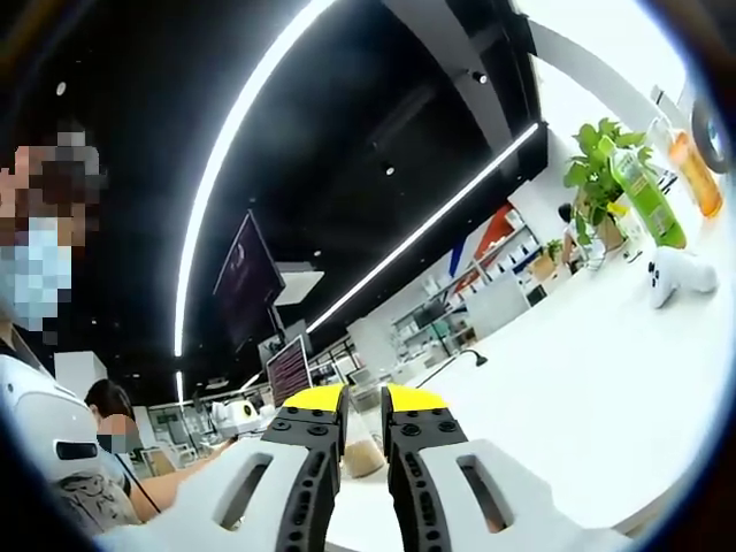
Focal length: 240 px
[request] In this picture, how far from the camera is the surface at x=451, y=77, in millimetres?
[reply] ~1909 mm
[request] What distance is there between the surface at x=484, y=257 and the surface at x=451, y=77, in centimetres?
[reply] ~380.5 cm
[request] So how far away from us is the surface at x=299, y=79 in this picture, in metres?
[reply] ~1.535 m
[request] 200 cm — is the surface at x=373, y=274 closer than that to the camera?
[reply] no
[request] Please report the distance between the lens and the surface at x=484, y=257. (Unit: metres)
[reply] ~4.827 m
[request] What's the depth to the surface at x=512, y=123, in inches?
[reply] ~110.2 in
